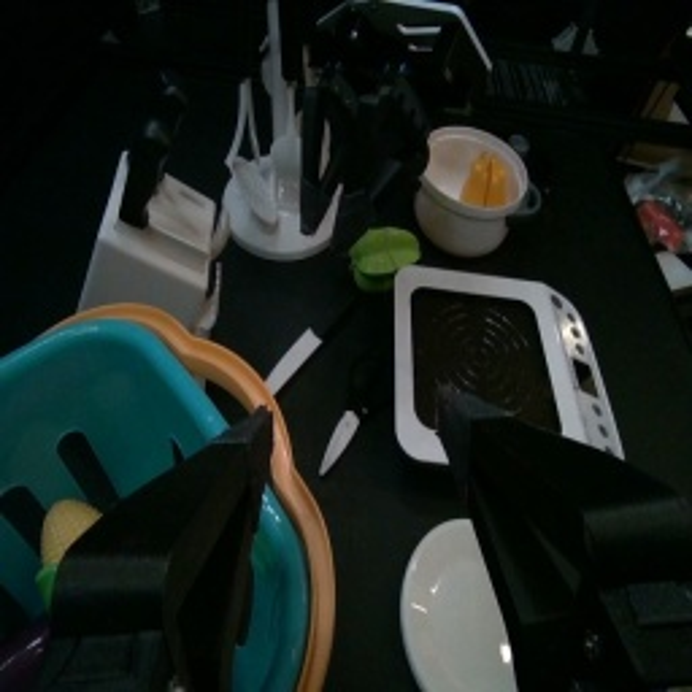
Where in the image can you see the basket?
[141,401]

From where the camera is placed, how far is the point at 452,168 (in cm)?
47.9

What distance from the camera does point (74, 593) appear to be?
67mm

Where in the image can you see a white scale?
(501, 352)

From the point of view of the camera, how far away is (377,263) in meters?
0.397

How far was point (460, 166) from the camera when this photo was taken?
479 mm

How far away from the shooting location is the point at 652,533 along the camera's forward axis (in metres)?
0.073

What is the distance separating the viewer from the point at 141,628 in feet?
0.220

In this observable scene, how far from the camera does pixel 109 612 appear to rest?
67 millimetres

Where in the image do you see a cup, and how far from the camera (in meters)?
[482, 185], 0.448 meters

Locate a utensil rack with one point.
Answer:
(271, 163)

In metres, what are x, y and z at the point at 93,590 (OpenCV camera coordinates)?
(-0.041, 0.029, 0.067)

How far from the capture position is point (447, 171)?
1.572 ft
